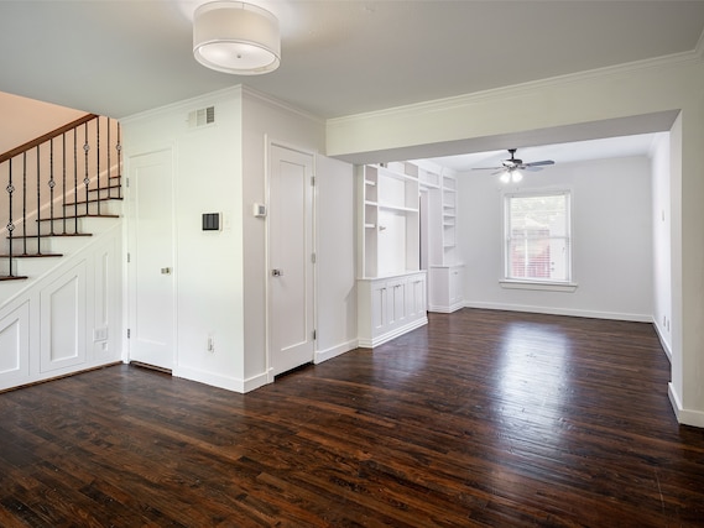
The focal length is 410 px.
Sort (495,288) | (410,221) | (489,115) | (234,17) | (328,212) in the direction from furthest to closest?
1. (495,288)
2. (410,221)
3. (328,212)
4. (489,115)
5. (234,17)

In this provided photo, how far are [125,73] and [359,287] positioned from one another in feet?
10.6

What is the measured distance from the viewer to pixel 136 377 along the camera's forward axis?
3.99 meters

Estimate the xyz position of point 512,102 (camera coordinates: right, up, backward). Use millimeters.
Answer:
(1381, 1391, -3565)

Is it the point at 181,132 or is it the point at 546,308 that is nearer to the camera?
the point at 181,132

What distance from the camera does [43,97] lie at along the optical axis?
3623mm

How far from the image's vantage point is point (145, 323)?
4320mm

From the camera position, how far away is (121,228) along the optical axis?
4.49 meters

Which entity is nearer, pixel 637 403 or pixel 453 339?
pixel 637 403

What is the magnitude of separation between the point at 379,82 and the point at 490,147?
1406mm

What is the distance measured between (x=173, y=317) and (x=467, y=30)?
11.4 feet

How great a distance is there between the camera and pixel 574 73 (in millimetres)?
3275

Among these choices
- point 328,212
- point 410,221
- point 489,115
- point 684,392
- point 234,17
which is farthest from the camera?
point 410,221

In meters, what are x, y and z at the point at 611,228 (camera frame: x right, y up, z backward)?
(4.38, 0.60, -7.01)

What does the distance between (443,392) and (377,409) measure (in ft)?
2.27

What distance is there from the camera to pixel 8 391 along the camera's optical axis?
3.56m

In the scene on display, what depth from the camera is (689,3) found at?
2309 millimetres

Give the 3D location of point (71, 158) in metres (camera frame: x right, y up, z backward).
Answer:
(-3.34, 1.25, -4.91)

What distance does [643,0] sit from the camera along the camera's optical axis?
2292 mm

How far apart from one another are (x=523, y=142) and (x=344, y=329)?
278 centimetres

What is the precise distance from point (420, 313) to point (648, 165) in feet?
14.5

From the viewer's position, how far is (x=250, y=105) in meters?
3.62

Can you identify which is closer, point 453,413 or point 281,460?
point 281,460
